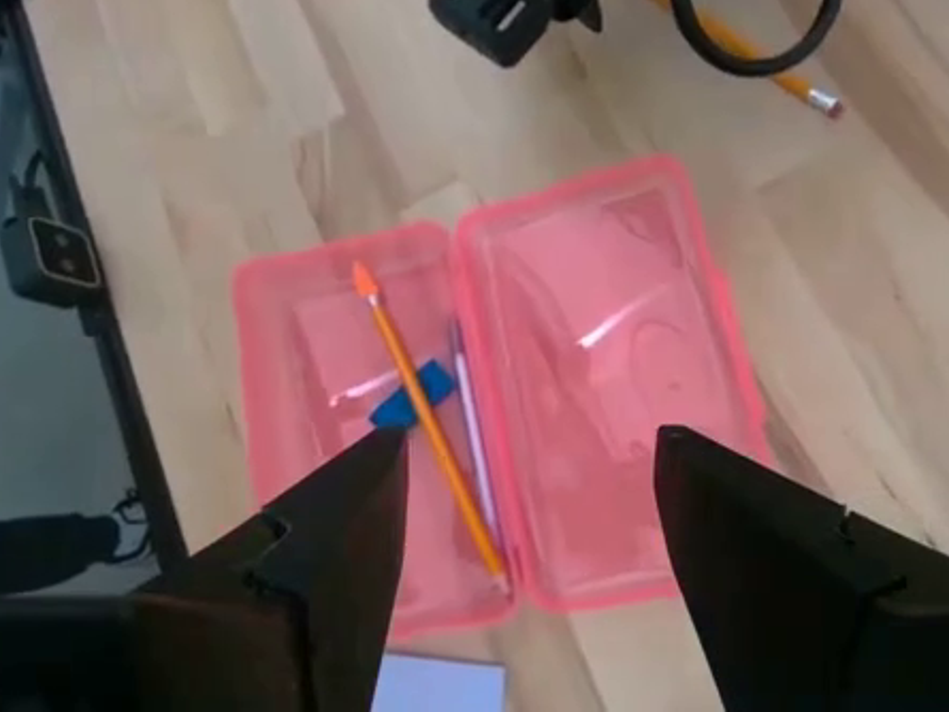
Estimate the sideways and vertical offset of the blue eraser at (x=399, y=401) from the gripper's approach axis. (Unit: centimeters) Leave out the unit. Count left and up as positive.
[+5.1, -11.4]
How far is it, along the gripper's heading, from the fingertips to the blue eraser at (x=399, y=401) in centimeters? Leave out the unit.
24.8
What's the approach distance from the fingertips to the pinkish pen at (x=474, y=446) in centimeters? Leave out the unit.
23.6
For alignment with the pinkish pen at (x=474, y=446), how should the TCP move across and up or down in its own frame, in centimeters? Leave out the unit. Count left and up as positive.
[+1.0, -13.5]
